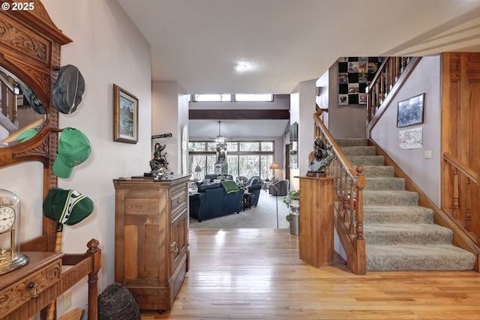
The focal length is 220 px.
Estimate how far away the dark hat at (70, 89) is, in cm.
133.9
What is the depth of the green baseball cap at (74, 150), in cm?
126.8
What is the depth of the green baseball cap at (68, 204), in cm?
125.5
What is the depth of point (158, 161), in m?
2.23
